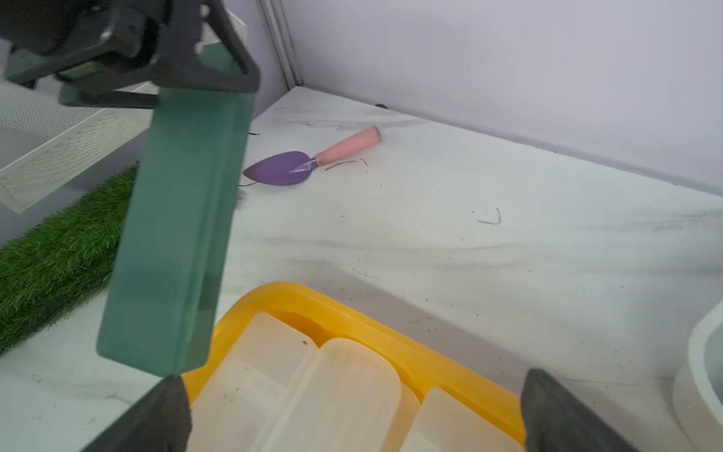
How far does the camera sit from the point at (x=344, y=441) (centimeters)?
Approximately 25.8 centimeters

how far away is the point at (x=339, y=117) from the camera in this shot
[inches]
Approximately 23.5 inches

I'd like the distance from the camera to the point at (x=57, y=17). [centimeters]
Approximately 14.0 centimeters

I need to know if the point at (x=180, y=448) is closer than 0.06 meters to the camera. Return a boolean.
False

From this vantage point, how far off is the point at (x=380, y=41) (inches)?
Approximately 21.5 inches

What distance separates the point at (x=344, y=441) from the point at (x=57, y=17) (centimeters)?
Approximately 28.1 centimeters

